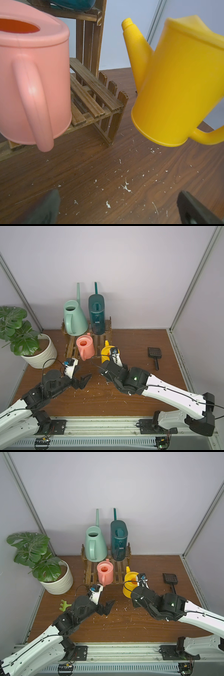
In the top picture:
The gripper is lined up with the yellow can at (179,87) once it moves 0.06 m right and 0.06 m up.
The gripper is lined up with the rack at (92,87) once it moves 0.05 m left and 0.02 m up.
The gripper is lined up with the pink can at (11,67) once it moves 0.08 m left and 0.08 m up.
